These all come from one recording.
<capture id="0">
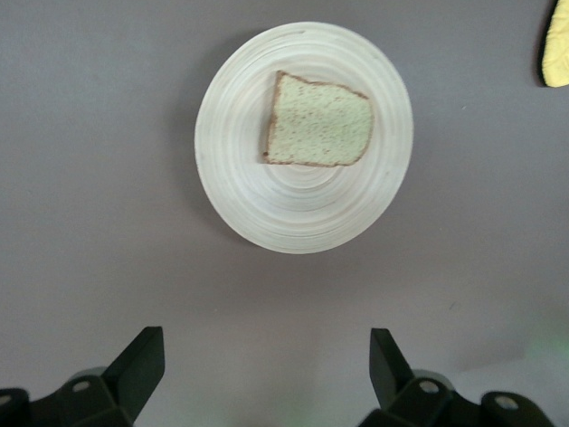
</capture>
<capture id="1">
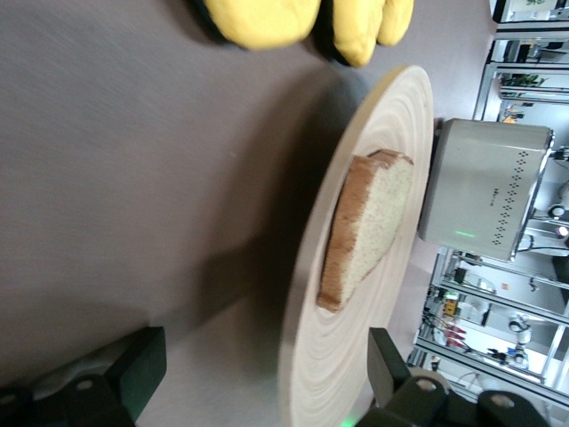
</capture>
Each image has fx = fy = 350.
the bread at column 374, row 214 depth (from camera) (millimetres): 192
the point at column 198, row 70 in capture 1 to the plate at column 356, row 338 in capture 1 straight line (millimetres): 269
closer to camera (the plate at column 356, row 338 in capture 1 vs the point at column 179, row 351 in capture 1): point at column 179, row 351 in capture 1
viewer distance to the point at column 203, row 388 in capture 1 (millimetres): 184
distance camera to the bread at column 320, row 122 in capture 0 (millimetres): 466
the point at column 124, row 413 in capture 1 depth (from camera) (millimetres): 86
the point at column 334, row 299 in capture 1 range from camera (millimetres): 193
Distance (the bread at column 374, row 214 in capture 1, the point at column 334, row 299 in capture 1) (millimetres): 52
